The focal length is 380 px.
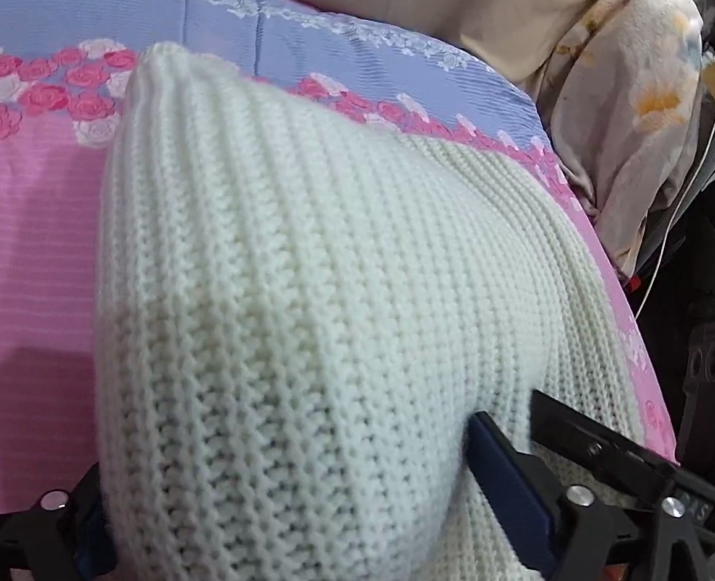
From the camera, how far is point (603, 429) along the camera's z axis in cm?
11.1

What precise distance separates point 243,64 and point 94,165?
16.6cm

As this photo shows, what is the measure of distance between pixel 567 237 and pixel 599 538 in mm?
145

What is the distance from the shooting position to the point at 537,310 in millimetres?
139

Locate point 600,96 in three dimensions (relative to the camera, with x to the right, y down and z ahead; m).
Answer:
(0.433, -0.338, 0.502)

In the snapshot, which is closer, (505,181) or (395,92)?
(505,181)

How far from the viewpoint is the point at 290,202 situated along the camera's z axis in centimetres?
8.4

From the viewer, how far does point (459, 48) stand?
50.6cm

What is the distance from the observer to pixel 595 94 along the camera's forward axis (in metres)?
0.507

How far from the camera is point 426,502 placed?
0.272 ft

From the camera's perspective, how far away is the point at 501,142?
1.484 feet

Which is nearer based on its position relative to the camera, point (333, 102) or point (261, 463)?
point (261, 463)

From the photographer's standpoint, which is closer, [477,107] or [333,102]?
[333,102]

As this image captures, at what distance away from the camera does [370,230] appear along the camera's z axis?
9.5cm

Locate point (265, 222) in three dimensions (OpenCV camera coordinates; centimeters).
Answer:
(-1.9, -1.5, 7.9)

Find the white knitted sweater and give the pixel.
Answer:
(315, 304)

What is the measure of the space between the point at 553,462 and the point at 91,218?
21.6 centimetres

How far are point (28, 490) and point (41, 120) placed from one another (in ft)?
0.612
